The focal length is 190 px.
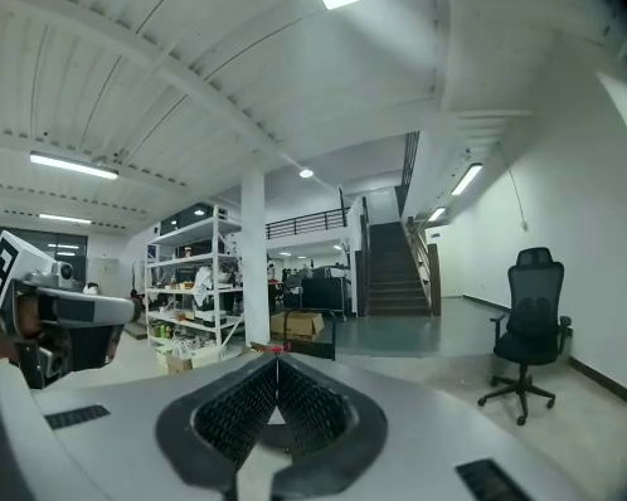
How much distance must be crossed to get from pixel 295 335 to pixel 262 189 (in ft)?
6.684

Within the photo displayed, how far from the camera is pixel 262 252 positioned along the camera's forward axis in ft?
7.912

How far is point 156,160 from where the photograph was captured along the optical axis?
80.03 inches

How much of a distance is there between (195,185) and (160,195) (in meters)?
0.975

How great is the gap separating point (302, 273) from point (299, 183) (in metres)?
4.653

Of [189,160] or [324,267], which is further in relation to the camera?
[324,267]

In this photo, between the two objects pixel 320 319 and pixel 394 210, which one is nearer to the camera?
pixel 320 319

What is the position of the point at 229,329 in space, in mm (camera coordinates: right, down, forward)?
(-1069, 1034, 2200)

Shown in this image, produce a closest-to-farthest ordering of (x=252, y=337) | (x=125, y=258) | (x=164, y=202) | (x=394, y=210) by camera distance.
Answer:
(x=252, y=337), (x=164, y=202), (x=125, y=258), (x=394, y=210)

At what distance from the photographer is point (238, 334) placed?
2.509 metres

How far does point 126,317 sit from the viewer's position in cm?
11.8

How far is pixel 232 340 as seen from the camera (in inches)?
94.63

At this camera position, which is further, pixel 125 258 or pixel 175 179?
pixel 125 258

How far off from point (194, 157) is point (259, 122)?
1141 mm

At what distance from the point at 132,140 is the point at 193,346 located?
286.6 cm

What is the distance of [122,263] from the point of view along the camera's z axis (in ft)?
12.969

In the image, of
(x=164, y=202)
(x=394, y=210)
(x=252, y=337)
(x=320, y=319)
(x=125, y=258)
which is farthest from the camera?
(x=394, y=210)

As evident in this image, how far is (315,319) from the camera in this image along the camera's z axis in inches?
93.61

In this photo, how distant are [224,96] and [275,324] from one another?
107.62 inches

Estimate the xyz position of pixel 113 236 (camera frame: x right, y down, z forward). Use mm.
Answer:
(-5845, -532, 3801)

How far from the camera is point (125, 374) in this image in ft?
4.461

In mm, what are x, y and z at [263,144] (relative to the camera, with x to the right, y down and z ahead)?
(-555, -1284, 2068)

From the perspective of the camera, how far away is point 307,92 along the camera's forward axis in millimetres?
1603
